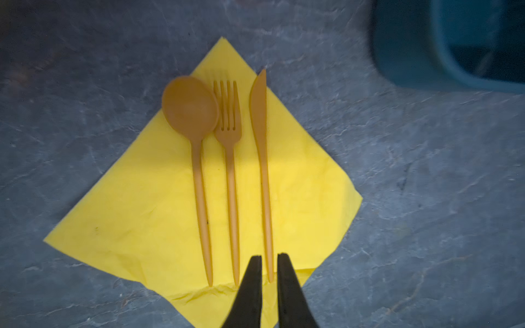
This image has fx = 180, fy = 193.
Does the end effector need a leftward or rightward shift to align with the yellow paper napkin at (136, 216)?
left
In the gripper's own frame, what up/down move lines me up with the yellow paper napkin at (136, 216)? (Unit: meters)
down by 0.021 meters
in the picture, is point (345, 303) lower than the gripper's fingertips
yes
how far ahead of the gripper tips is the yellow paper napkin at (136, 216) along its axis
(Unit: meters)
0.060 meters
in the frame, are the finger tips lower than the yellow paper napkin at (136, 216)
yes
